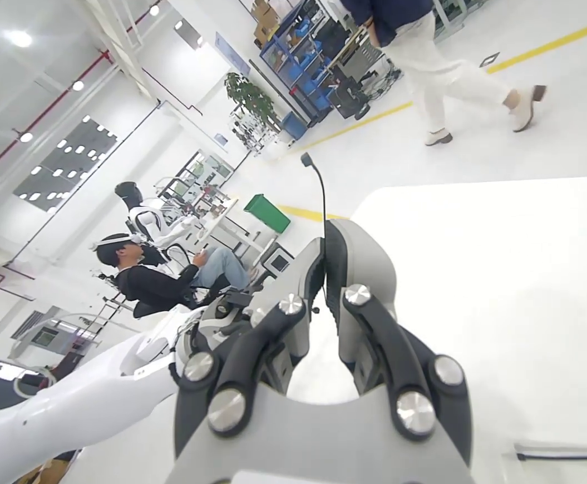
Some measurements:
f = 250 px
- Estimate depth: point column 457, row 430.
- Point column 457, row 430 sits about 5.4 cm away.
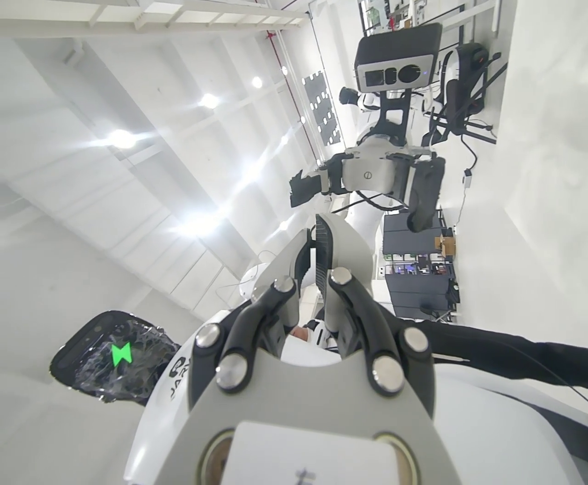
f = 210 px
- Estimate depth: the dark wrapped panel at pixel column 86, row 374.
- The dark wrapped panel at pixel column 86, row 374 sits about 42.5 cm away.
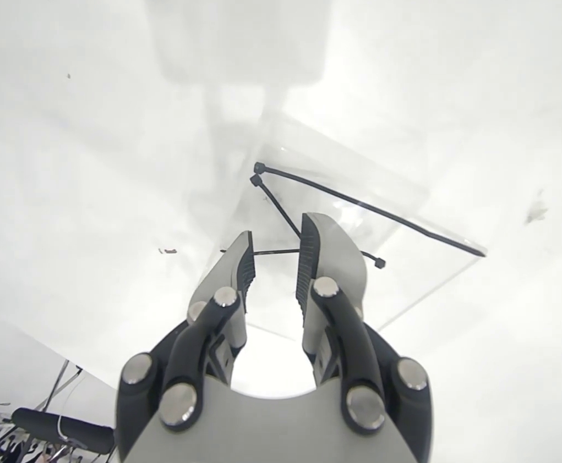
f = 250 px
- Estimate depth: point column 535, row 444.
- Point column 535, row 444 sits about 28.4 cm away.
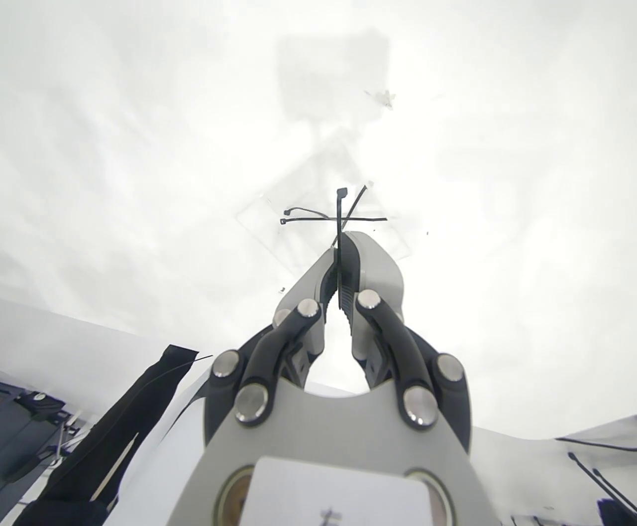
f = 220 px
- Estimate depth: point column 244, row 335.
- Point column 244, row 335 sits about 31.8 cm away.
